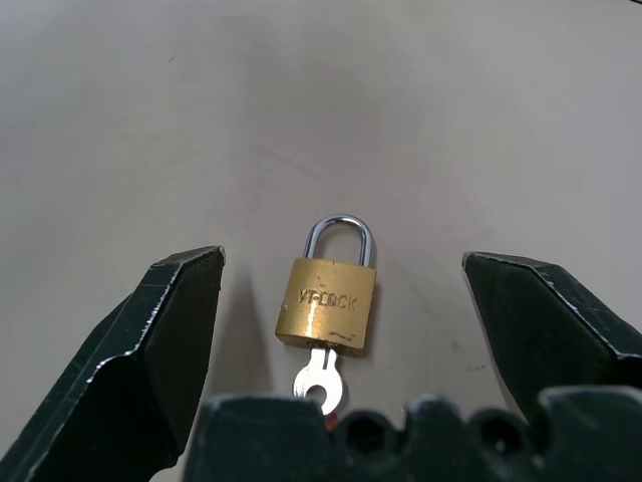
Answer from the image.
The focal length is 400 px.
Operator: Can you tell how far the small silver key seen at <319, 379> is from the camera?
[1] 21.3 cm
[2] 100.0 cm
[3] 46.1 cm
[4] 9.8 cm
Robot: 4
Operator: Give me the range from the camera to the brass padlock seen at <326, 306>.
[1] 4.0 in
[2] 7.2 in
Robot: 1
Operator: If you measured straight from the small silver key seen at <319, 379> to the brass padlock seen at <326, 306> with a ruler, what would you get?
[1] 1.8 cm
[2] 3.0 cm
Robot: 1
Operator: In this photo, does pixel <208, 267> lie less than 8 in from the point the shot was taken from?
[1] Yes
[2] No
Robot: 1
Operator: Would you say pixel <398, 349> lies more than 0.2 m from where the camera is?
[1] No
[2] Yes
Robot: 1
